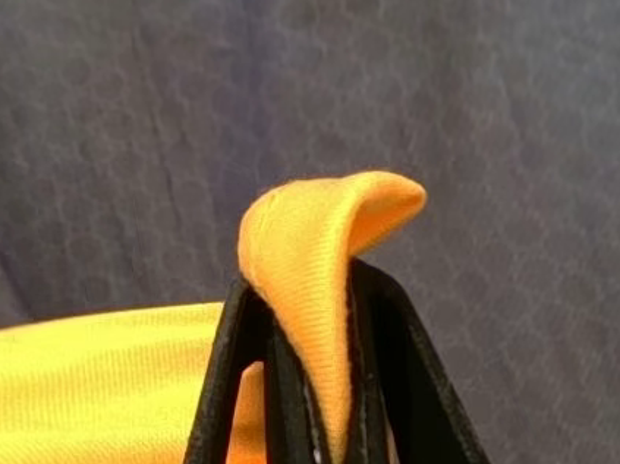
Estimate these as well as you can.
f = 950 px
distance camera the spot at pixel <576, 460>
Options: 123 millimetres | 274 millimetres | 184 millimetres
184 millimetres
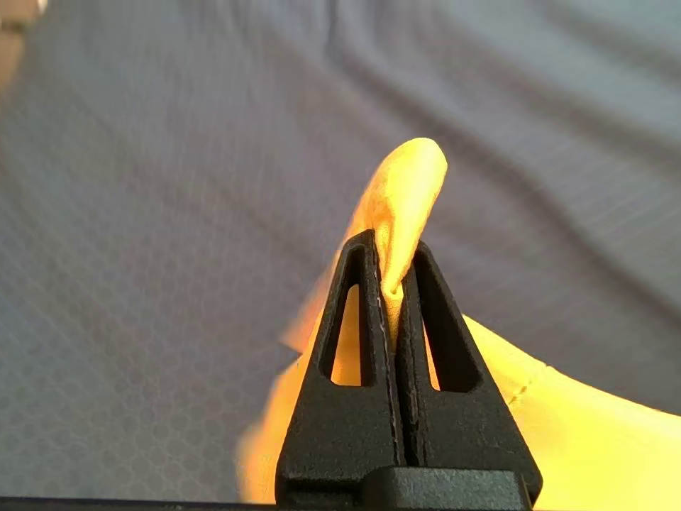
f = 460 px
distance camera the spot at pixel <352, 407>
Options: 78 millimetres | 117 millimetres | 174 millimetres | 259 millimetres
78 millimetres
